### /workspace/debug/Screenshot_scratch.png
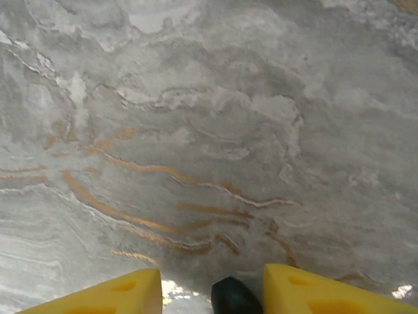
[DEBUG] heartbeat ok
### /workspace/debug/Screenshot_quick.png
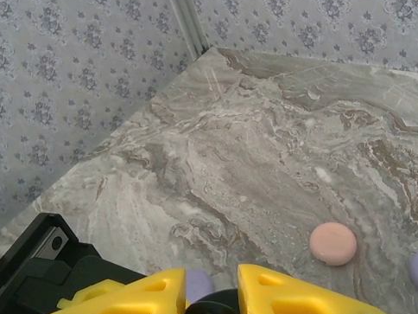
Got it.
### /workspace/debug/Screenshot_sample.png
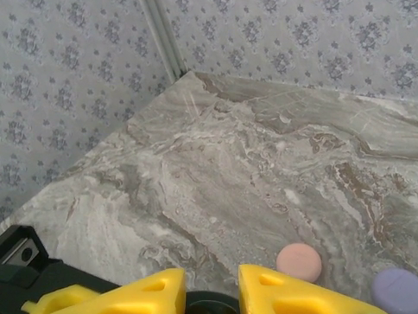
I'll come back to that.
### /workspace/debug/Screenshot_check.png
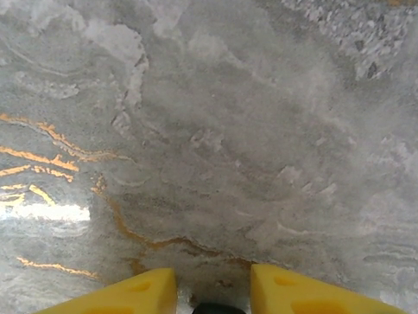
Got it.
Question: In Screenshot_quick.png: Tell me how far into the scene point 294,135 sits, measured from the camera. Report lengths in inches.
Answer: 20.8

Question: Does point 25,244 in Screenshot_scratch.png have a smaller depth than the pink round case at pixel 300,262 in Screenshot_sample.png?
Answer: Yes

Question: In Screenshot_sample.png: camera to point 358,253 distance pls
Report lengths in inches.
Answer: 15.0

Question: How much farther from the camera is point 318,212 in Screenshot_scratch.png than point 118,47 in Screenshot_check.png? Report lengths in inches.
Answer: 0.8

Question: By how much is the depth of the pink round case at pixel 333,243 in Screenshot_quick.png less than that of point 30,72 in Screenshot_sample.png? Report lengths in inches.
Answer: 11.0

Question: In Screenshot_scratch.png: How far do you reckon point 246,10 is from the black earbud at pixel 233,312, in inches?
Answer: 3.2

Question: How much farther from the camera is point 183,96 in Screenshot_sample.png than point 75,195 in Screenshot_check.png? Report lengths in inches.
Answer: 26.9

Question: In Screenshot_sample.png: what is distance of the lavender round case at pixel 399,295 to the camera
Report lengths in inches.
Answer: 12.6

